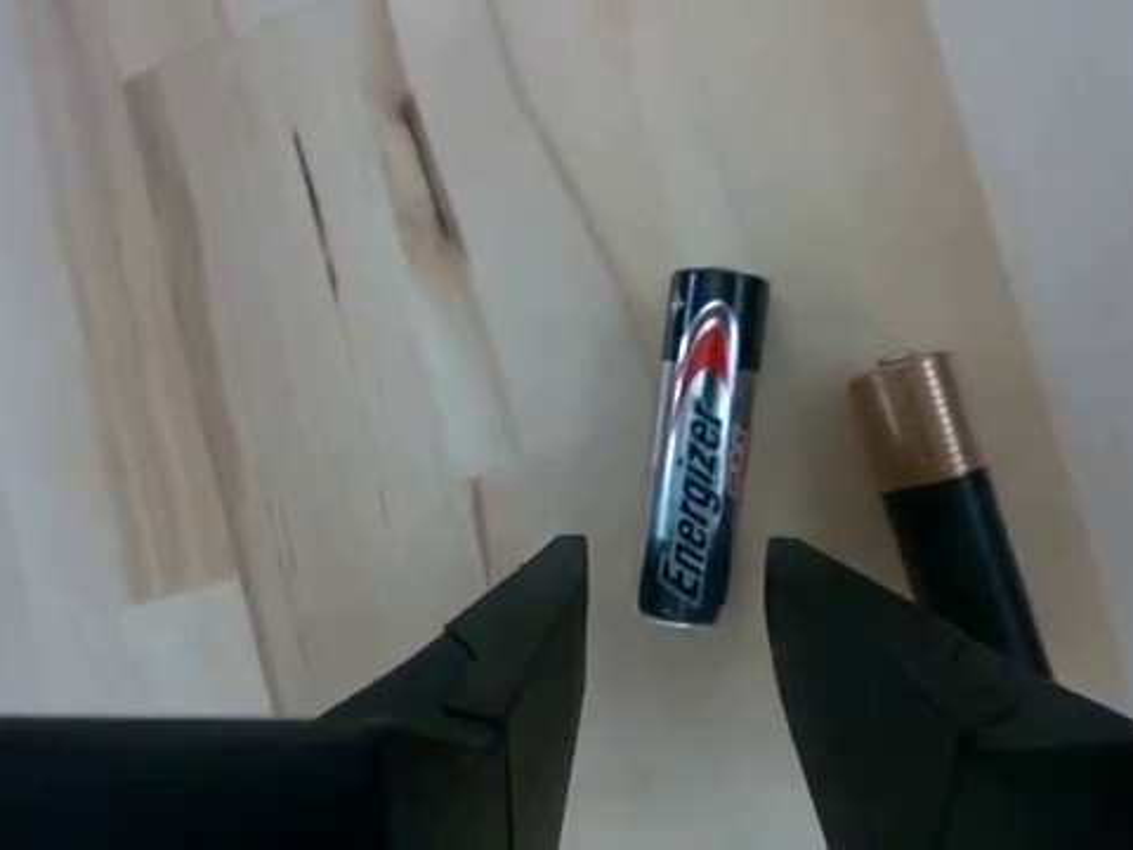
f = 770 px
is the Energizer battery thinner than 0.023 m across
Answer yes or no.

yes

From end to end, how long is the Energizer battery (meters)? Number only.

0.049

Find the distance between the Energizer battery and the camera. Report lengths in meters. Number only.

0.104

